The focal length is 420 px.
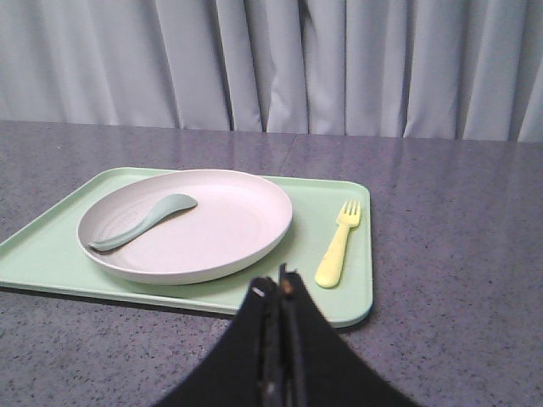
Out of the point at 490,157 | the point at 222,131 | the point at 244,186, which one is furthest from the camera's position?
the point at 222,131

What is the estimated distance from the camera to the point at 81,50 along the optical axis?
0.815 metres

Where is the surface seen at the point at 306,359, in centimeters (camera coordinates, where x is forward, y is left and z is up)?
(7.4, -0.7, -2.9)

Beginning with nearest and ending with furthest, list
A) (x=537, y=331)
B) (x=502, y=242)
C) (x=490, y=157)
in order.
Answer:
(x=537, y=331) < (x=502, y=242) < (x=490, y=157)

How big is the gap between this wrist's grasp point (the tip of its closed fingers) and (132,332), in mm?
265

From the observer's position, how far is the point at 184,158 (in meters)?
0.688

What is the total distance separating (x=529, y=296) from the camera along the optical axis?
0.369 meters

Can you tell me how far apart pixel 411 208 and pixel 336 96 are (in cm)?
31.2

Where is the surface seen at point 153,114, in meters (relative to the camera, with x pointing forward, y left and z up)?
(0.843, 0.231, 0.160)

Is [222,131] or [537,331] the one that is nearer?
[537,331]

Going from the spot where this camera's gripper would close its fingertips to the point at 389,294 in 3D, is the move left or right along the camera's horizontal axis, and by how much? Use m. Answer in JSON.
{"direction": "right", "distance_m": 0.105}

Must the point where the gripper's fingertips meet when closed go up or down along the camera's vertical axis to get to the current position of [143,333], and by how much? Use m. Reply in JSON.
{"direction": "down", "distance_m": 0.081}

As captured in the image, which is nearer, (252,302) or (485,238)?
(252,302)

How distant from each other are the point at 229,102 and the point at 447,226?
488mm

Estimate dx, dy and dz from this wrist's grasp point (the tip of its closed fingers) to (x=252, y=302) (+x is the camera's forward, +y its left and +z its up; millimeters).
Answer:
(-20, 7, 7)

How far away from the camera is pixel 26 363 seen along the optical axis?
316 millimetres

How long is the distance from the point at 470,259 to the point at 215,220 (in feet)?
0.899

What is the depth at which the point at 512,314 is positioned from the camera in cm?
34.9

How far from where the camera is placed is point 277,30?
0.724 meters

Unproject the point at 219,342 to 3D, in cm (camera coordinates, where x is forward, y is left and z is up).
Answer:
(8.1, 1.0, -2.9)

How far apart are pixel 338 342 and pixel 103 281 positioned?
1.199 ft

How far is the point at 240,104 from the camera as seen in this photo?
801 millimetres

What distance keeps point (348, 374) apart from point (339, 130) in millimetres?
741

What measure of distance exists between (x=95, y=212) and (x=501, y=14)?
2.097 ft

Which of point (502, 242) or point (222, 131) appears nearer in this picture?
point (502, 242)

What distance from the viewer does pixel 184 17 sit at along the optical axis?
0.740 m

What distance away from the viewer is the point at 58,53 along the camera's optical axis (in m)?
0.827
